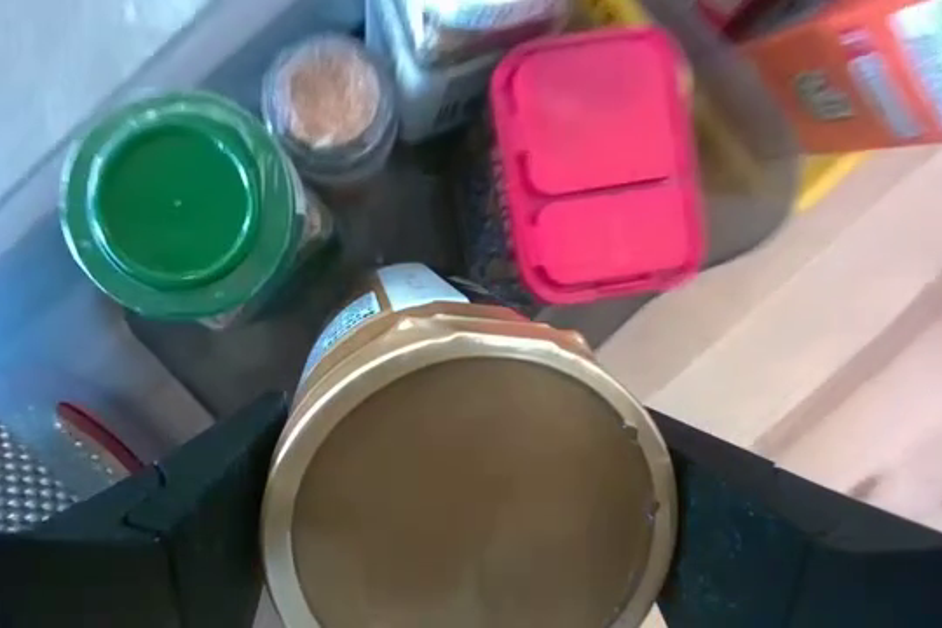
Which would a vertical shutter slit moving right-to-left across the frame expose last, the gold-lidded jar at (464, 475) or the green-capped jar at (177, 201)? the green-capped jar
Switching this landscape shot to portrait by rotating it 90 degrees to the right, is the green-capped jar at (177, 201) below or above the gold-lidded jar at (464, 475)? above
